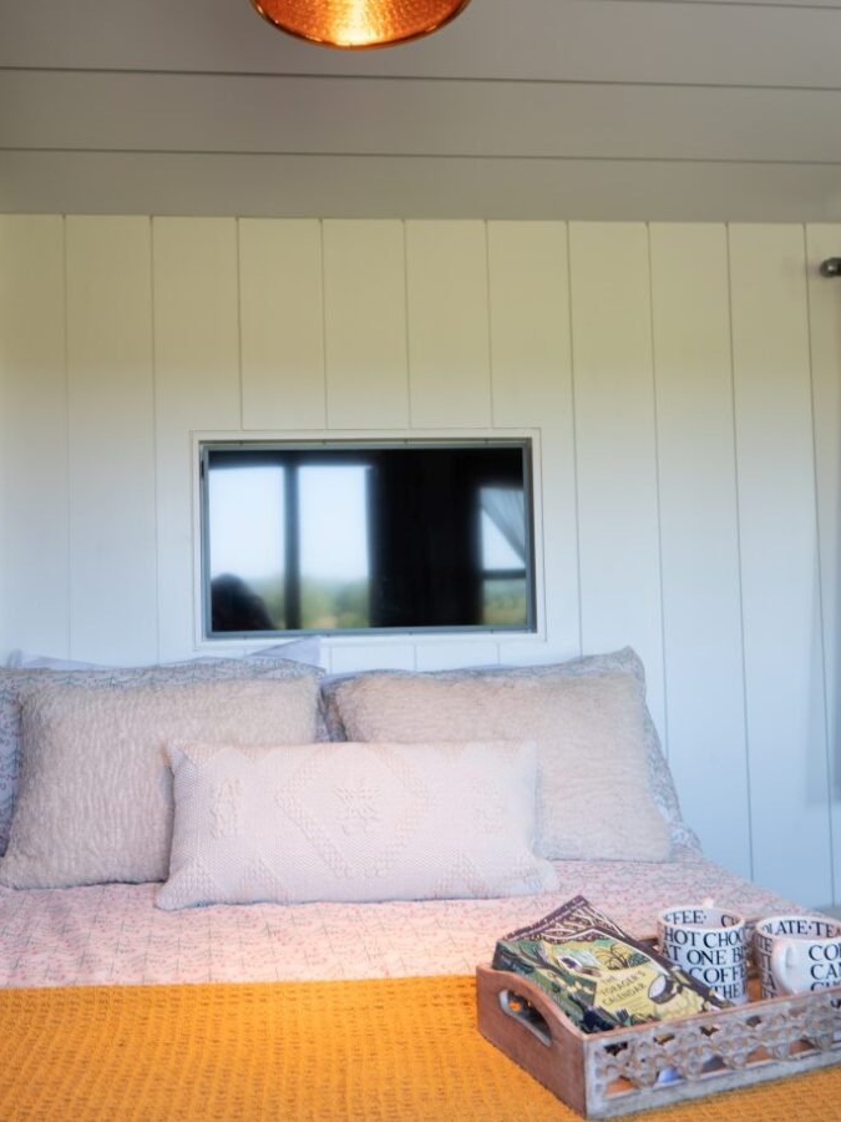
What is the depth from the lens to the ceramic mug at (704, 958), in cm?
115.8
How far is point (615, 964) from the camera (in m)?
1.091
